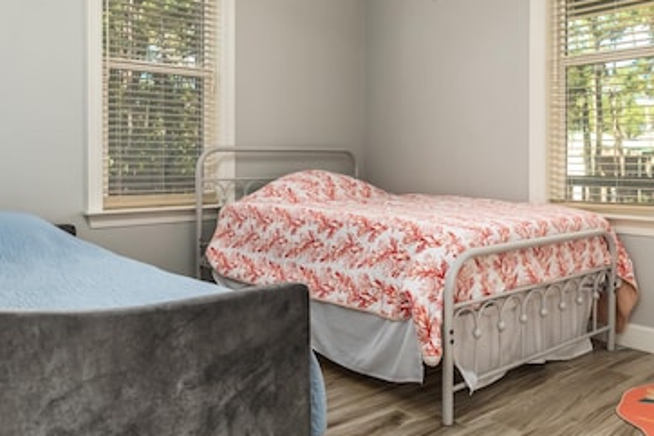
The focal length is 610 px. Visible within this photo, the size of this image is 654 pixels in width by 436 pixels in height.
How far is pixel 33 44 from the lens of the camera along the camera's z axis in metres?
2.95

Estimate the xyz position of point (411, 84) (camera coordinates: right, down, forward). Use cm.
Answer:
(57, -91, 404)

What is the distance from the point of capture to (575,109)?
3.25 metres

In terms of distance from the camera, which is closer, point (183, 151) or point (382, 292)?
point (382, 292)

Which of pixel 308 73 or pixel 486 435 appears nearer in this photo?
pixel 486 435

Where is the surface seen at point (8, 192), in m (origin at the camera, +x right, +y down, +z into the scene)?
(-1.56, -0.13, 2.93)

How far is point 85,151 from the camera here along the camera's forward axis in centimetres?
315

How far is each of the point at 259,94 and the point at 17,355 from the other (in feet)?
9.39

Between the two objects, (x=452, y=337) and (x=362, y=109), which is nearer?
(x=452, y=337)

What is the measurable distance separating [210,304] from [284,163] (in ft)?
8.53

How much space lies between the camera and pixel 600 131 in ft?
10.3

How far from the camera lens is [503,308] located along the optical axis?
8.14 feet

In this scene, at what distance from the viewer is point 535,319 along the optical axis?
8.77 feet

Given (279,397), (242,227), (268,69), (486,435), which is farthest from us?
(268,69)

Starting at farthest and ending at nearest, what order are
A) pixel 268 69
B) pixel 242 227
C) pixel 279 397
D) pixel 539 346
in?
pixel 268 69, pixel 242 227, pixel 539 346, pixel 279 397

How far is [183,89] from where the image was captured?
3.54 meters

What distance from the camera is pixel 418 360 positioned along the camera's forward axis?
2268mm

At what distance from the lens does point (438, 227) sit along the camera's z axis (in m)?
2.31

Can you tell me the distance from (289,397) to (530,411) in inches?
45.4

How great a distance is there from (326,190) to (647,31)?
6.11ft

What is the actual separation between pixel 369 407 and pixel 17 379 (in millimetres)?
1493

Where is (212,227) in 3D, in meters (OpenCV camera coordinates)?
(-0.70, 0.05, 3.68)

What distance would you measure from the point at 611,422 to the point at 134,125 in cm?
267
